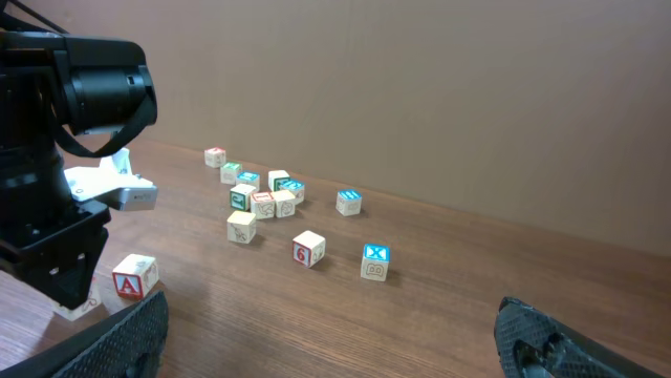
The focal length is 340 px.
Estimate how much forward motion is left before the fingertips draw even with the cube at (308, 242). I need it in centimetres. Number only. 27.7
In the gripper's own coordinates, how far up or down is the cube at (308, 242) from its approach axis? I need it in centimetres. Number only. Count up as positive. -16.0
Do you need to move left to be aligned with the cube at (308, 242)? Yes.
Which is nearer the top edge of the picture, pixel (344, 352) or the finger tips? The finger tips.
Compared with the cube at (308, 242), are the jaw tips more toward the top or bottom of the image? Bottom.
